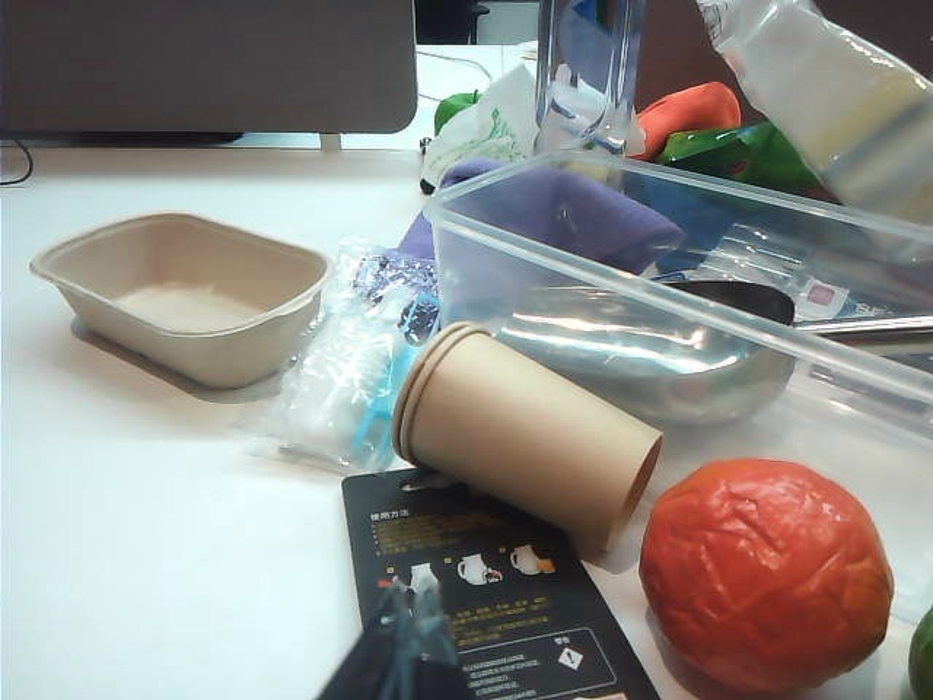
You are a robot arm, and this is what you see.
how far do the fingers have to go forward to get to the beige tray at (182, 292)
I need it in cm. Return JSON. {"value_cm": 36}
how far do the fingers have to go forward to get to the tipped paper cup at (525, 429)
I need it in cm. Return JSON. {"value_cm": 15}
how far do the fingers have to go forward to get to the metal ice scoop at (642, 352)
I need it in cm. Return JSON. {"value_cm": 18}
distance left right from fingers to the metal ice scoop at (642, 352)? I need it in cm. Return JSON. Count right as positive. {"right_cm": 8}
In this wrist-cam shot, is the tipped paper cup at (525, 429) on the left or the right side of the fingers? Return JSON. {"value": "right"}
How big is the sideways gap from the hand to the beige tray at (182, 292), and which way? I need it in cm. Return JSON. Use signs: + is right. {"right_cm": -20}
